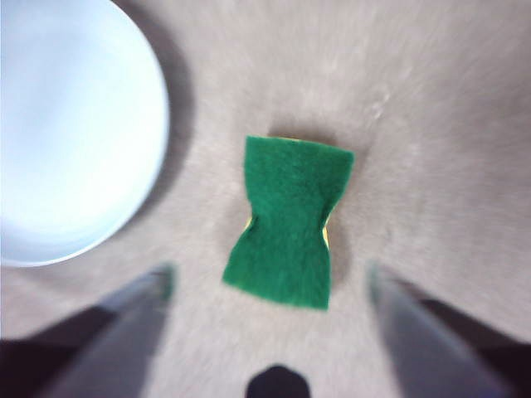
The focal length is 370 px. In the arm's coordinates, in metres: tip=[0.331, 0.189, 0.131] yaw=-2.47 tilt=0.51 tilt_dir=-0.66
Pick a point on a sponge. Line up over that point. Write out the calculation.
Sponge: at (287, 220)
Spot straight below the gripper: (290, 259)
Error right in the picture ≈ -0.002 m
Error up in the picture ≈ 0.023 m
Picture right, in the arm's axes = (cos(yaw), sin(yaw)) = (cos(-2.47), sin(-2.47)) = (-0.783, -0.622)
Picture up, in the arm's axes = (-sin(yaw), cos(yaw)) = (0.622, -0.783)
Move = error right * picture right + error up * picture up = -0.002 * (-0.783, -0.622) + 0.023 * (0.622, -0.783) = (0.016, -0.017) m
New position = tip + move = (0.331, 0.189) + (0.016, -0.017) = (0.347, 0.172) m
Length of the move = sqrt(0.016^2 + (-0.017)^2) = 0.023 m
Lined up before moving (within 0.02 m)? 0.023 >= 0.02, so no
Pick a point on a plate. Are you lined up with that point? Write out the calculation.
Plate: at (70, 125)
Spot straight below the gripper: (290, 259)
Error right in the picture ≈ -0.168 m
Error up in the picture ≈ 0.096 m
Picture right, in the arm's axes = (cos(yaw), sin(yaw)) = (cos(-2.47), sin(-2.47)) = (-0.783, -0.622)
Picture up, in the arm's axes = (-sin(yaw), cos(yaw)) = (0.622, -0.783)
Move = error right * picture right + error up * picture up = -0.168 * (-0.783, -0.622) + 0.096 * (0.622, -0.783) = (0.191, 0.029) m
New position = tip + move = (0.331, 0.189) + (0.191, 0.029) = (0.522, 0.218) m
Length of the move = sqrt(0.191^2 + 0.029^2) = 0.193 m
Lined up (within 0.02 m)? 0.193 >= 0.02, so no
